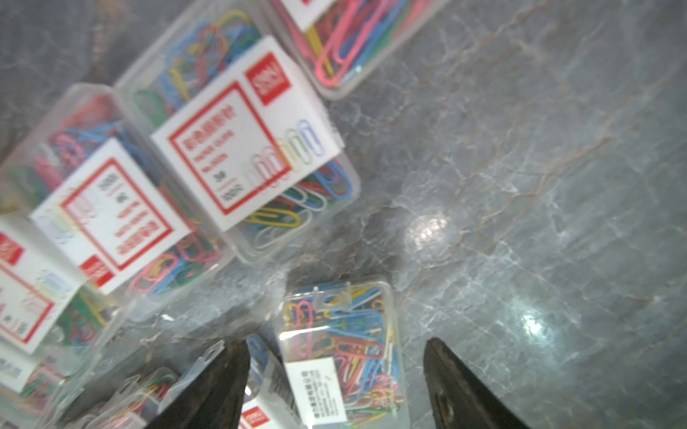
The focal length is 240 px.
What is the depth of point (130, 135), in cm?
7.7
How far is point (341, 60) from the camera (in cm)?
7.0
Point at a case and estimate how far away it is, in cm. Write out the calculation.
Location: (340, 326)
Endpoints: (285, 366), (401, 351)
Apparent span = √((401 - 285)² + (366 - 351)²) = 117 px
Physical span ≈ 5.1 cm
Distance from the camera = focal length · physical span / apparent span = 240 · 5.1 / 117 = 10.5 cm
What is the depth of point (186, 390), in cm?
6.8
